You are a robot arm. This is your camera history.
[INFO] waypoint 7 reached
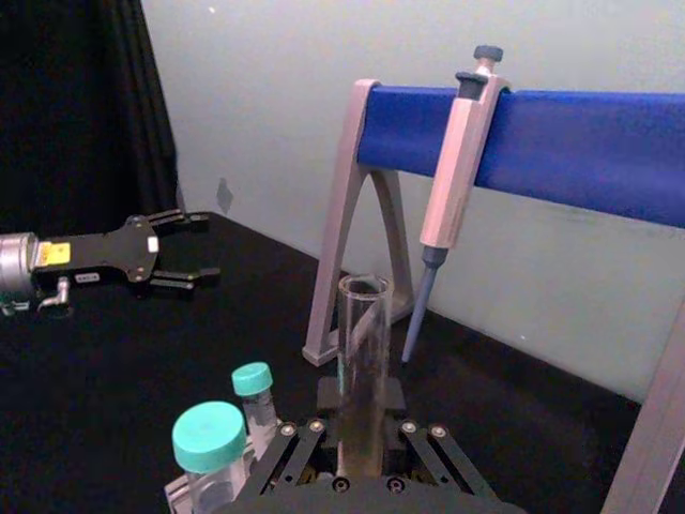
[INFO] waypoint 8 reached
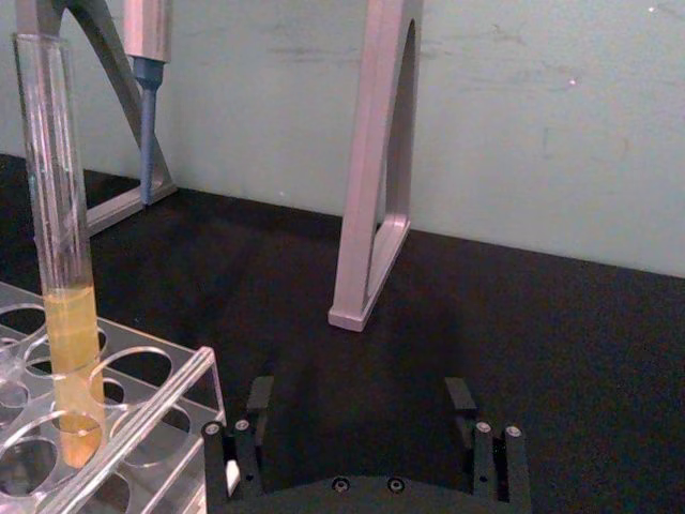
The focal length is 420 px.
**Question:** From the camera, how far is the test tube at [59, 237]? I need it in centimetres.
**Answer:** 16.5 cm

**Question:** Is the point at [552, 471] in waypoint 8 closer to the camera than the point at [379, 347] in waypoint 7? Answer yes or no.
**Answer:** no

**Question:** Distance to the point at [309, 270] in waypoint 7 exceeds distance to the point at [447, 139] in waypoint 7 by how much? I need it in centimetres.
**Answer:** 35.6 cm

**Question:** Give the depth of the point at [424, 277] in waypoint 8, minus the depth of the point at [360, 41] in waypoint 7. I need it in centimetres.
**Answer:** -14.2 cm

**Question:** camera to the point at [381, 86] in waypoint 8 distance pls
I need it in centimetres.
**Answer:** 24.7 cm

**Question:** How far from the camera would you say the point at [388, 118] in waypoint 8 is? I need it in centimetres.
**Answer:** 25.4 cm

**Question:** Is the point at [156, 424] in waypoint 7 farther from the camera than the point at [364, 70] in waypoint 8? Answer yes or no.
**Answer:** yes

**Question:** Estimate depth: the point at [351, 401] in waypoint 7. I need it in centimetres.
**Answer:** 13.7 cm

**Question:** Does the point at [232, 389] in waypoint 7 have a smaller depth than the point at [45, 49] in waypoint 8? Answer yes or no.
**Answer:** no

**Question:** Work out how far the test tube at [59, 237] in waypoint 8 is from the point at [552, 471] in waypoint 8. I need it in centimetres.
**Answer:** 25.0 cm

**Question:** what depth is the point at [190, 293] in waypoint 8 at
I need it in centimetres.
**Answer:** 33.0 cm

